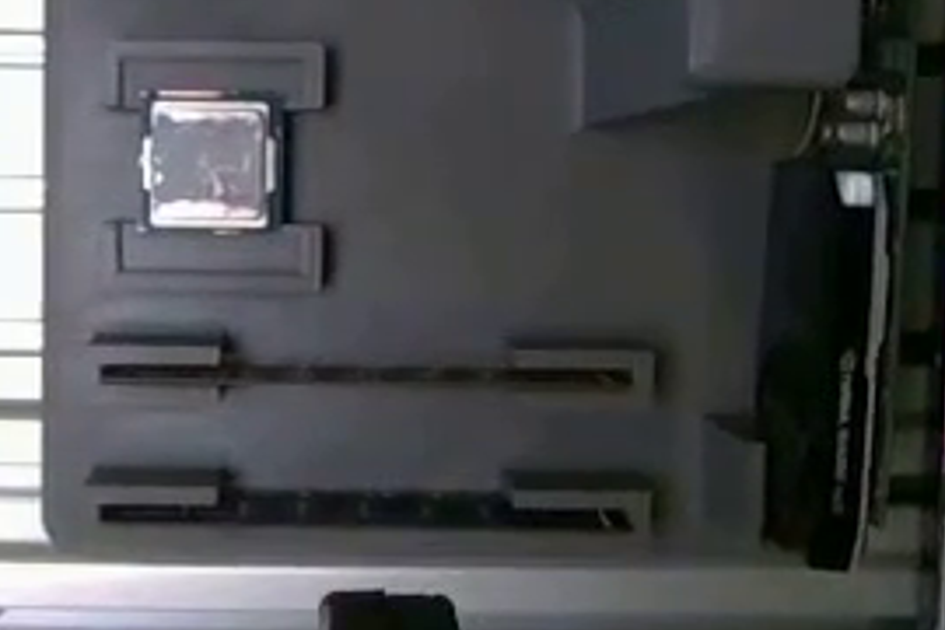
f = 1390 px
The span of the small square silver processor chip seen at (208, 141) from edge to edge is 35 mm.
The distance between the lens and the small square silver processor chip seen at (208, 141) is 358 mm.
